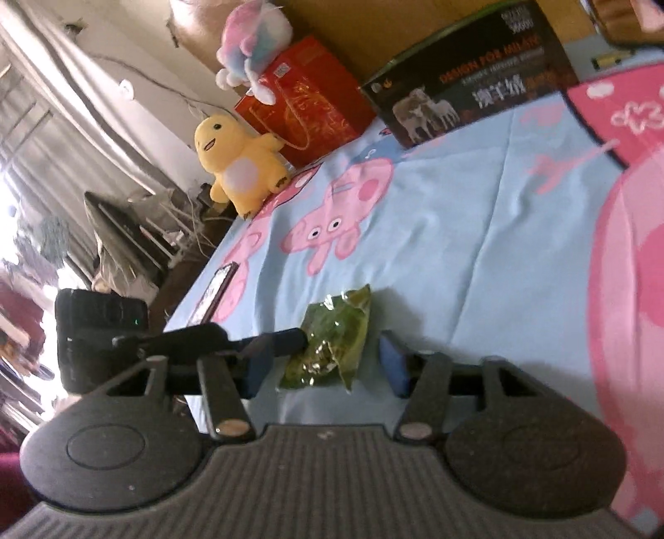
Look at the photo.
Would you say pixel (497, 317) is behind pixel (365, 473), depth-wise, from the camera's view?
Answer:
Yep
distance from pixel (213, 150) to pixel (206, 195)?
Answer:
The real-world distance between pixel (213, 150) and pixel (206, 195) is approximately 34.3 cm.
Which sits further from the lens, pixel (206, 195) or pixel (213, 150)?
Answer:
Of pixel (213, 150) and pixel (206, 195), the more remote from the camera is pixel (206, 195).
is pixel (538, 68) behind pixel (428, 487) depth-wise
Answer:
Yep
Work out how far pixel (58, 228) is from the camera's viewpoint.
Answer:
Pixel (58, 228) lies at roughly 130.4 cm from the camera.
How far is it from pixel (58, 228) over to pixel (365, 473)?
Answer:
The segment joining pixel (58, 228) and pixel (365, 473) has a length of 201.7 cm.
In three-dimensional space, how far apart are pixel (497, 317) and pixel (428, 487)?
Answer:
Straight-line distance, pixel (497, 317) to pixel (428, 487): 9.6 cm.
